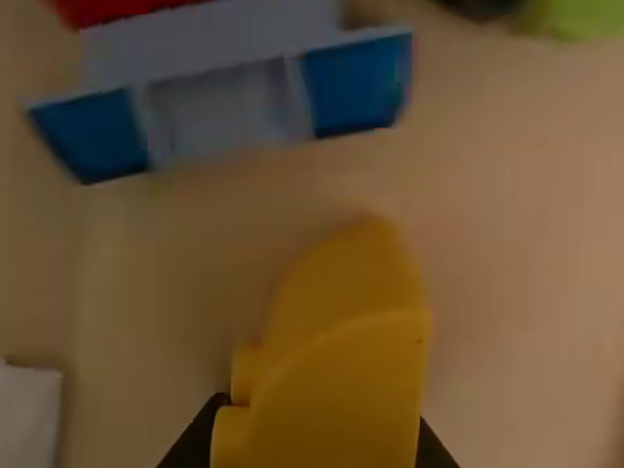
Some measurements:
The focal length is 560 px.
Query: Of point [302, 180] and the curved yellow block at pixel [343, 375], is the latter farther from the camera? Return a boolean.
Result: false
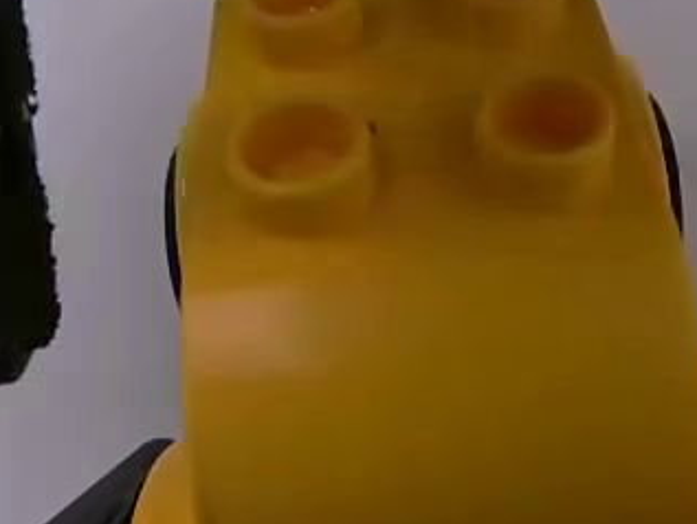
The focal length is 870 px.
Query: Of the yellow block at pixel [445, 404] and point [84, 437], is the latter farther from the camera? Return a boolean.
Result: true
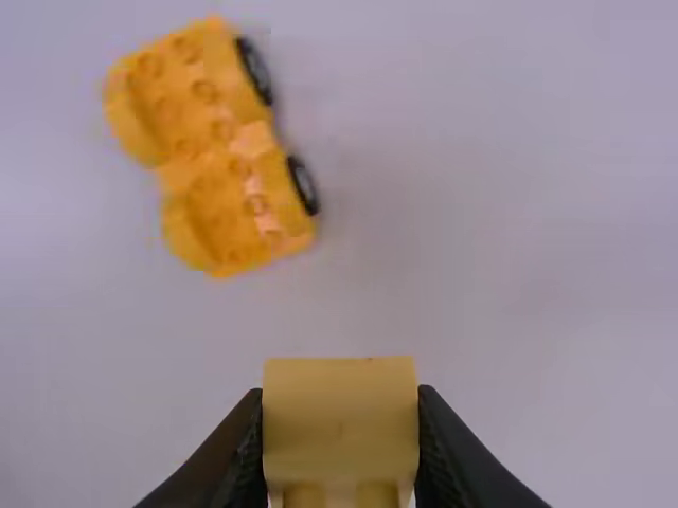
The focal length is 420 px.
Query: Of point [372, 159] and the yellow block at pixel [339, 424], is the latter farther from the camera? Return a boolean.
Result: false
